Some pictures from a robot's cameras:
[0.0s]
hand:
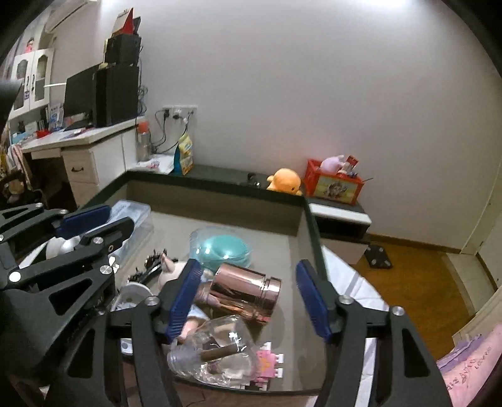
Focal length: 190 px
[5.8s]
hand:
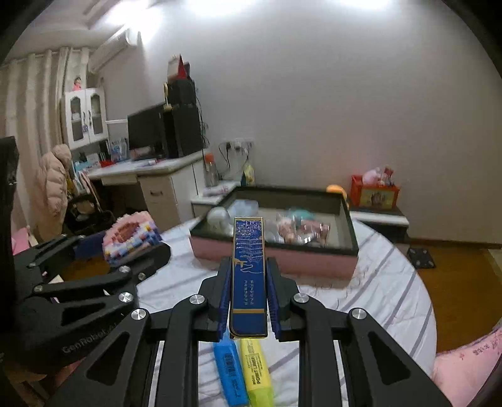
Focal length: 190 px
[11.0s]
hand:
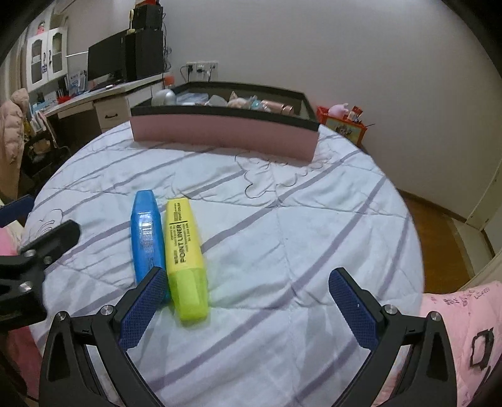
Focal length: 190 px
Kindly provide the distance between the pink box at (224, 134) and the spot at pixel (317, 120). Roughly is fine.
124 mm
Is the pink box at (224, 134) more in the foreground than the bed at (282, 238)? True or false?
false
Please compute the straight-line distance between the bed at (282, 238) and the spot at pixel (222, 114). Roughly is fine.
171 mm
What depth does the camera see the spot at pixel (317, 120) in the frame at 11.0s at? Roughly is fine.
216 mm
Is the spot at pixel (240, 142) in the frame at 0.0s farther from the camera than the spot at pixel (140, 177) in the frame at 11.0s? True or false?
true
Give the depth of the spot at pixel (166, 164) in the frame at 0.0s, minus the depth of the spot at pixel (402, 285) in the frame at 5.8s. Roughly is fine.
852 mm
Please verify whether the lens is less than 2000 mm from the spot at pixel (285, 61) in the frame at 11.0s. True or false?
true
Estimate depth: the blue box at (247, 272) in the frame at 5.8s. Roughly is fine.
104 mm
